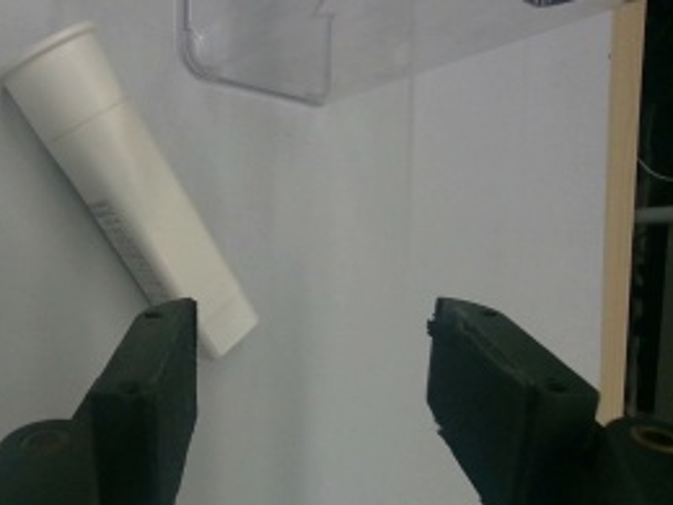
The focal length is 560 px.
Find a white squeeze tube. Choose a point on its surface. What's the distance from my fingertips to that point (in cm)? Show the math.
Where the fingertips would meet: at (307, 342), depth ≈ 11.2 cm
White squeeze tube: at (60, 81), depth ≈ 12.4 cm
Ahead = object depth - fingertip depth = 12.4 - 11.2 = 1.2 cm
Right of the fingertips ≈ -5.4 cm
Down from the fingertips ≈ -5.7 cm
Distance = √(ahead² + right² + down²) = √(1.2² + (-5.4)² + (-5.7)²) = 7.9 cm
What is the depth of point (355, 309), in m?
0.215
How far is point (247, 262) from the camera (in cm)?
18.4
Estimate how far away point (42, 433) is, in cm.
6.7
